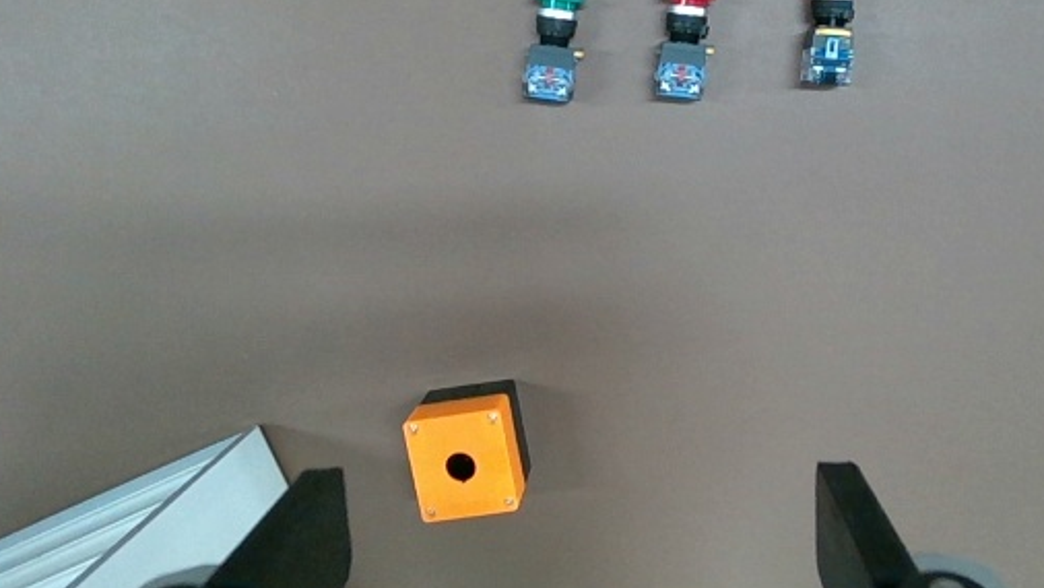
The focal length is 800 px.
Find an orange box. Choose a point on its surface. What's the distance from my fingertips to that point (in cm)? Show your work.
Where the fingertips would meet: pixel (581, 479), depth ≈ 16.4 cm
Orange box: pixel (467, 444), depth ≈ 57.2 cm
Ahead = object depth - fingertip depth = 57.2 - 16.4 = 40.8 cm
Right of the fingertips ≈ -10.9 cm
Down from the fingertips ≈ 12.4 cm
Straight-line distance = √(ahead² + right² + down²) = √(40.8² + (-10.9)² + 12.4²) = 44.0 cm
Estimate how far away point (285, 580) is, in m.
0.12
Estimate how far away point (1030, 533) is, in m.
0.63
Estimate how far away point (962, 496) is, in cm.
63.1
